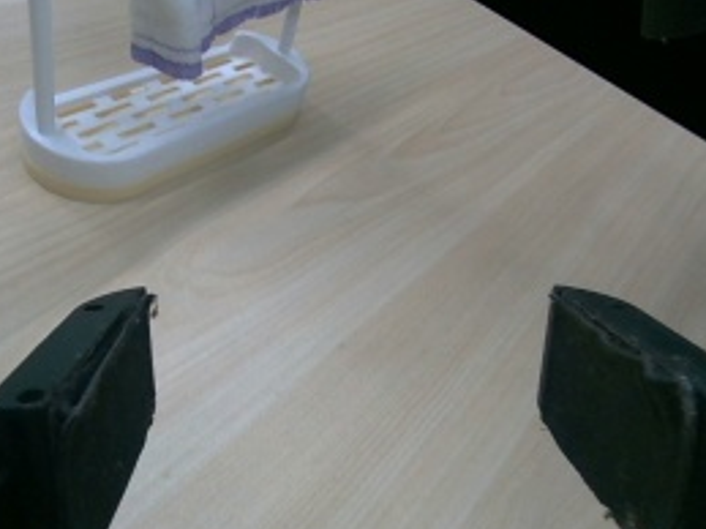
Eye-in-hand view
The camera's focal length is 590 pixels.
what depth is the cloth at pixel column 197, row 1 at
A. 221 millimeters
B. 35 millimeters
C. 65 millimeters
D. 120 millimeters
A
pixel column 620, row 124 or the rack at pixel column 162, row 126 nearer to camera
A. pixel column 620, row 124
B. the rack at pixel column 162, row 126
B
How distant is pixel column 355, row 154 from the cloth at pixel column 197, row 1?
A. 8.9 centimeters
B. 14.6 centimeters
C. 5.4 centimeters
B
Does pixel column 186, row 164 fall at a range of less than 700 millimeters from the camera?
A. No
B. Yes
B
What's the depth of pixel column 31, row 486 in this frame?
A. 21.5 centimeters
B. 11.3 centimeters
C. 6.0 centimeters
C
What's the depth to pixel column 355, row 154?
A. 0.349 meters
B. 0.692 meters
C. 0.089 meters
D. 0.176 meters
A
